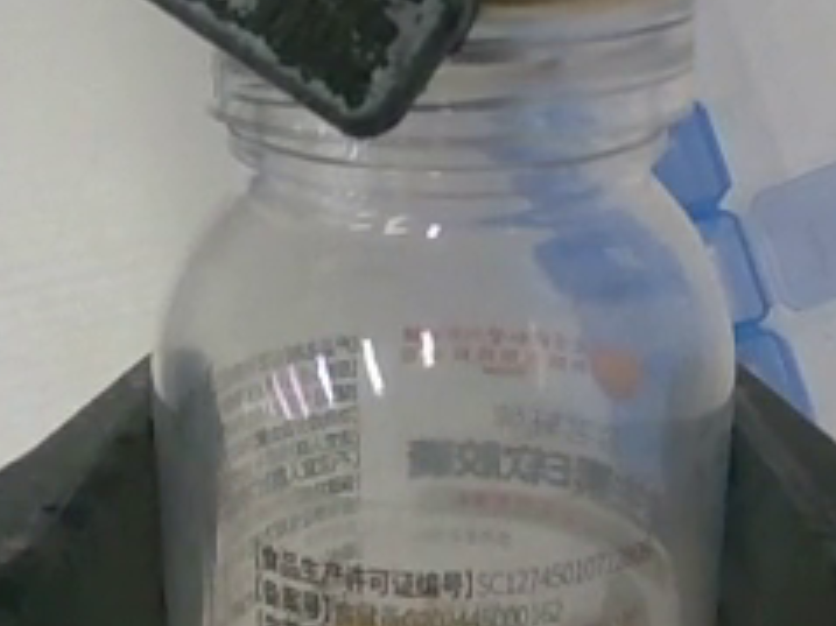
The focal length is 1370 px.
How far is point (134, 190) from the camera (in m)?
0.329
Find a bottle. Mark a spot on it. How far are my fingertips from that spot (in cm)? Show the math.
Where the fingertips would meet: pixel (447, 381), depth ≈ 14.9 cm
Bottle: pixel (442, 375), depth ≈ 9.9 cm
Forward = object depth − fingertip depth = 9.9 − 14.9 = -5.0 cm
Right of the fingertips ≈ 0.0 cm
Down from the fingertips ≈ -0.6 cm
Straight-line distance = √(forward² + right² + down²) = √((-5.0)² + 0.0² + (-0.6)²) = 5.0 cm
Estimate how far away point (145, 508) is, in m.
0.115
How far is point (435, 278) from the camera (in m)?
0.100
